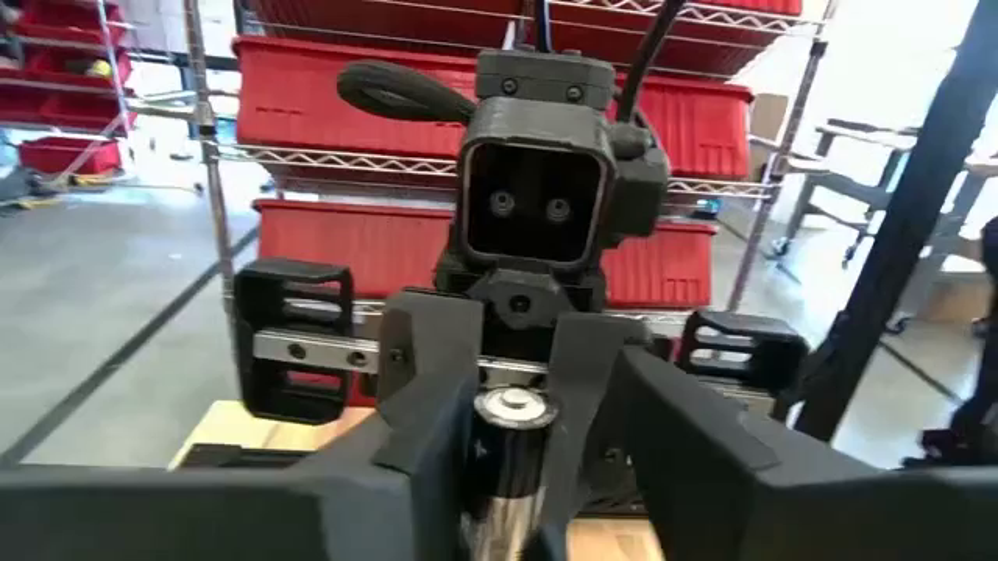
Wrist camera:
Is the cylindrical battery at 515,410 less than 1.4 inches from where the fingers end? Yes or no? yes
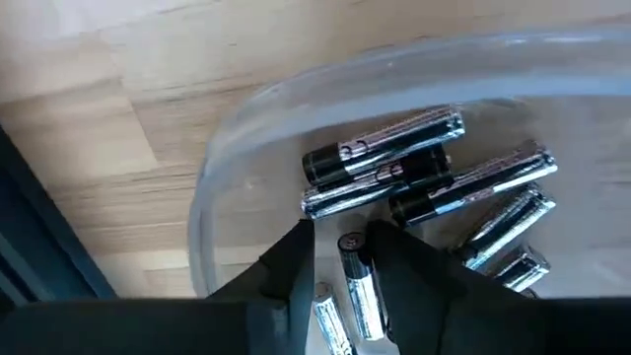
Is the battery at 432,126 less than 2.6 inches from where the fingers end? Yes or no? yes
